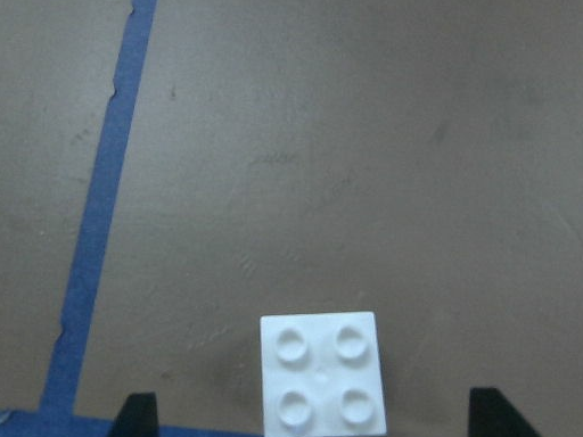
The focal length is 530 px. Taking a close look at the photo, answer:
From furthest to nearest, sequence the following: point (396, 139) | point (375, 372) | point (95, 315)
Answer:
point (396, 139), point (95, 315), point (375, 372)

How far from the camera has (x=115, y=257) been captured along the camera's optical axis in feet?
0.558

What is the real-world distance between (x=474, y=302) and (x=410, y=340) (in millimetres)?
24

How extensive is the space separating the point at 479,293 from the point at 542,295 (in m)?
0.020

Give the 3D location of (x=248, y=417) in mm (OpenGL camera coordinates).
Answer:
(-13, -58, -156)

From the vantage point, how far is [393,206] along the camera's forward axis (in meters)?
0.178

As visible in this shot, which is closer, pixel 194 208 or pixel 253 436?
pixel 253 436

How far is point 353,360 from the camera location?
143 mm

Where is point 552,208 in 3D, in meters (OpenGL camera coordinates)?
(0.087, 0.003, -0.179)

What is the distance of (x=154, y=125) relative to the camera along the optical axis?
186mm

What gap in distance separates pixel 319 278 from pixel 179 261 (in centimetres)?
4.5

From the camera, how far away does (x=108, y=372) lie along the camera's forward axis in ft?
0.520

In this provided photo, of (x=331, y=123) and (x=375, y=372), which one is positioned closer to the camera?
(x=375, y=372)

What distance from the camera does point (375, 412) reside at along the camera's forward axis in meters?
0.139

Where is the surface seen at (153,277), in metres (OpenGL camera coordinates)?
(-0.044, -0.019, -0.168)

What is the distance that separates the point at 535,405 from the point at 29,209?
171 millimetres

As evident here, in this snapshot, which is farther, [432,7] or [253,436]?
[432,7]

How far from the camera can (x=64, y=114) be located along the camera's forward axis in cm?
18.7

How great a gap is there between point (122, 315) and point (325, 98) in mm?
102

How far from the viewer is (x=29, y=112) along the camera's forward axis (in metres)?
0.187

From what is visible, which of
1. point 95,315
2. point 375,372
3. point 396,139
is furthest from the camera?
point 396,139

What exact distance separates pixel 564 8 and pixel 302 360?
169 mm

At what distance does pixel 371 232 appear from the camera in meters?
0.175
